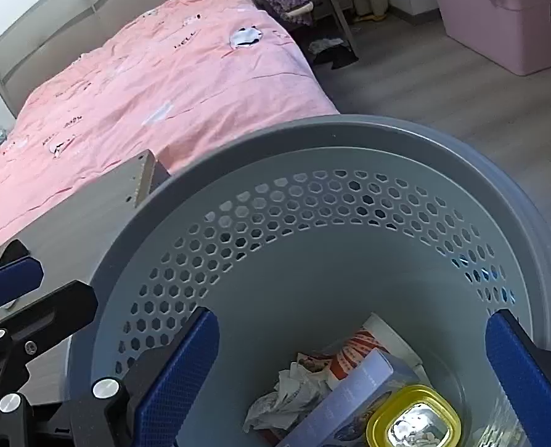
the yellow-rimmed container near [413, 430] camera depth	0.262 m.
Distance (the pale box near [333, 415], the grey perforated basket near [327, 150])	0.213 m.
the surface at [415, 1]/the pale box near [333, 415] farther from lens	The surface at [415, 1].
the grey perforated basket near [327, 150] distance to camera	0.234 m.
